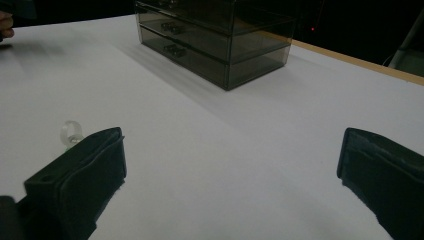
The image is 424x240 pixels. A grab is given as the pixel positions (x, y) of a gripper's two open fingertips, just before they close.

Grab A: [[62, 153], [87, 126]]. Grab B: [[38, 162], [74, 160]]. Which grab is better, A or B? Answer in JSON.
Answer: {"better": "A", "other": "misses"}

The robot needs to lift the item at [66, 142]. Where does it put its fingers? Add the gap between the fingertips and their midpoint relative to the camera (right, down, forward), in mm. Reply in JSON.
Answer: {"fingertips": [[50, 139], [93, 138]], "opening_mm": 37, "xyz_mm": [-125, 16, 193]}

